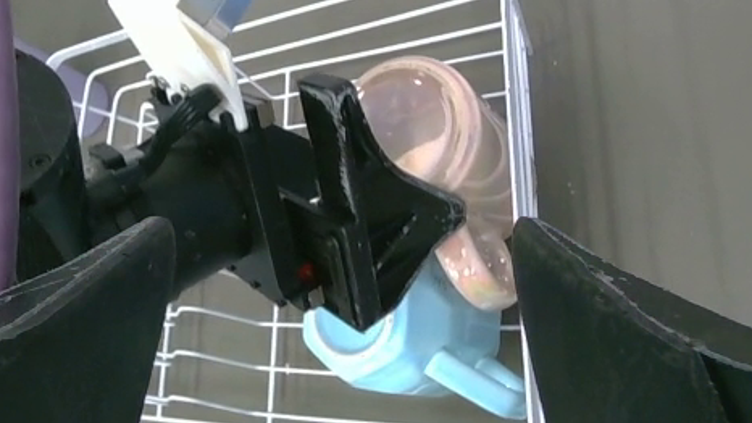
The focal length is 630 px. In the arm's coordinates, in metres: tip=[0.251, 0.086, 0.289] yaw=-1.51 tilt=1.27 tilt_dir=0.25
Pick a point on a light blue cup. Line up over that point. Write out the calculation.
Light blue cup: at (434, 347)
Spot straight below the gripper: (587, 316)
Error right in the image ~ -0.050 m
Error up in the image ~ -0.020 m
Image right, in the arm's axes = (cos(yaw), sin(yaw)) = (cos(-1.51), sin(-1.51)) = (0.061, -0.998)
Image up, in the arm's axes = (-sin(yaw), cos(yaw)) = (0.998, 0.061)
Move = error right * image right + error up * image up = -0.050 * (0.061, -0.998) + (-0.020) * (0.998, 0.061) = (-0.023, 0.049) m
Target = tip + move = (0.251, 0.086) + (-0.023, 0.049) = (0.228, 0.135) m
Distance to move = sqrt((-0.023)**2 + 0.049**2) = 0.054 m
Lined up before the move (within 0.02 m)? 0.054 >= 0.02, so no
